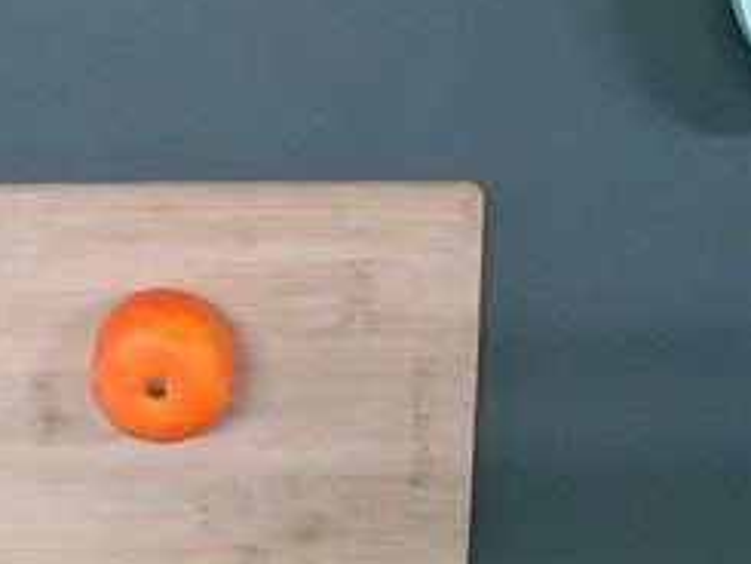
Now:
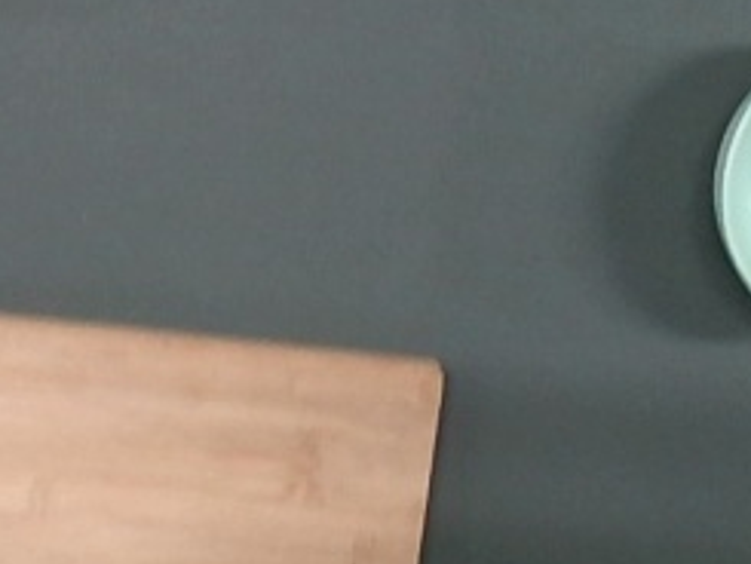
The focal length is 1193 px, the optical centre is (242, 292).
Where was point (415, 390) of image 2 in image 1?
[458, 211]
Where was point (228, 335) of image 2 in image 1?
[272, 178]
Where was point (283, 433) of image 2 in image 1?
[336, 265]
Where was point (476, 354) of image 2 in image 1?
[512, 168]
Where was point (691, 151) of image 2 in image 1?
out of view
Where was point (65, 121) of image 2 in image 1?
out of view
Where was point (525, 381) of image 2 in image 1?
[562, 191]
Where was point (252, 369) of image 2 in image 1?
[300, 206]
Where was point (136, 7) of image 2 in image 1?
out of view
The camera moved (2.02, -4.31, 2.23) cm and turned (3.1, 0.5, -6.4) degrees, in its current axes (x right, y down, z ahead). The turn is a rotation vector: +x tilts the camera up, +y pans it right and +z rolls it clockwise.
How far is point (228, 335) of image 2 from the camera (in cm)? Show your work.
Same point in image 1: (272, 178)
Lens distortion: small
Corrected for the turn = (272, 178) rotated by (-3.1, -0.5, 6.4) degrees = (270, 246)
Parallax in y = 246 − 335 = -89 px
Pixels from centre = 246 − 292 = -46 px
Depth = (focal length × move down − pixels from centre × move ahead) / parallax = (1193 × (-4.31) − (-46) × 2.23) / (-89) = (-5141.83 − (-102.58)) / (-89) = -5039.25 / (-89) = 56.6 cm
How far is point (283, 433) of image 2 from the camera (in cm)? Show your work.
Same point in image 1: (336, 265)
Lens distortion: small
Corrected for the turn = (336, 265) rotated by (-3.1, -0.5, 6.4) degrees = (324, 339)
Parallax in y = 339 − 433 = -94 px
Pixels from centre = 339 − 292 = 47 px
Depth = (focal length × move down − pixels from centre × move ahead) / parallax = (1193 × (-4.31) − 47 × 2.23) / (-94) = (-5141.83 − 104.81) / (-94) = -5246.64 / (-94) = 55.8 cm
